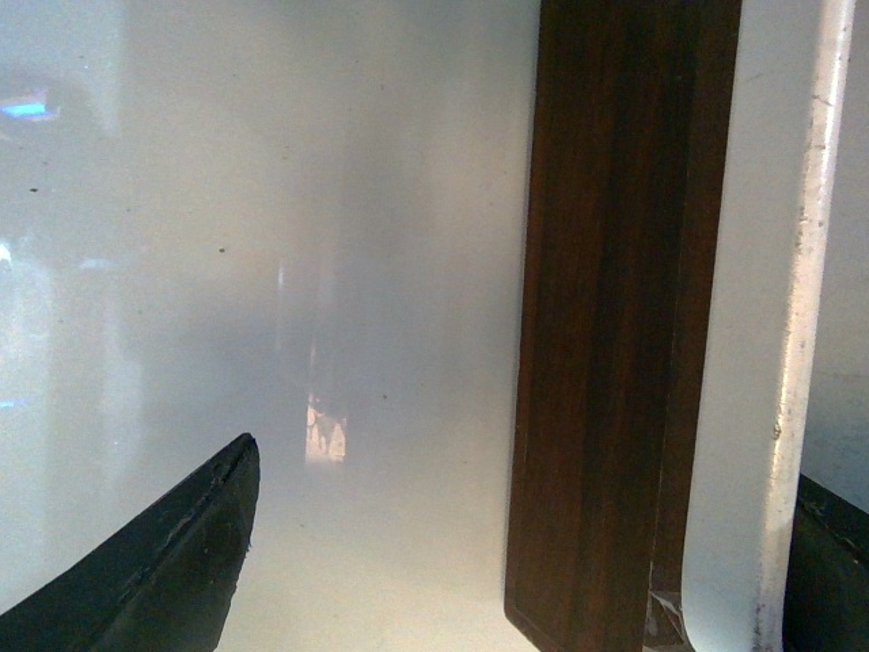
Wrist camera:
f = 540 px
**Work out how far left or right the white handle seen at (761, 341) is from the claw. Roughly is fine.**
0.04 m to the right.

**Self-check: in my camera frame, up or down to aim at the white handle seen at (761, 341)?**
Up.

**What's the distance to the white handle seen at (761, 341) from the camera position? Roughly is fine.**
Approx. 0.07 m.

